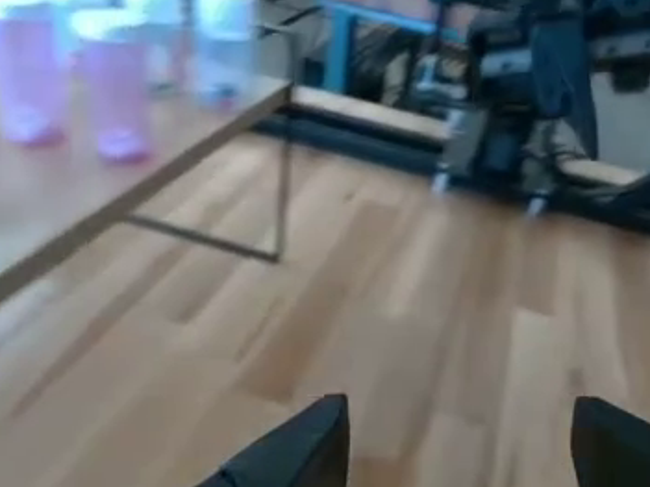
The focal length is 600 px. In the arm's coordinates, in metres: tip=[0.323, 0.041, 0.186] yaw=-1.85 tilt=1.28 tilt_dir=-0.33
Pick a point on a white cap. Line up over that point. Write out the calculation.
White cap: at (234, 28)
Where the gripper would land: below the image
Error right in the image ≈ -0.115 m
Error up in the image ≈ 0.292 m
Image right, in the arm's axes = (cos(yaw), sin(yaw)) = (cos(-1.85), sin(-1.85)) = (-0.276, -0.961)
Image up, in the arm's axes = (-sin(yaw), cos(yaw)) = (0.961, -0.276)
Move = error right × image right + error up × image up = -0.115 × (-0.276, -0.961) + 0.292 × (0.961, -0.276) = (0.312, 0.030) m
Goal = tip + move = (0.323, 0.041) + (0.312, 0.030) = (0.635, 0.071) m
Distance to move = √(0.312² + 0.030²) = 0.313 m
Lined up before moving (within 0.02 m)? 0.313 ≥ 0.02, so no
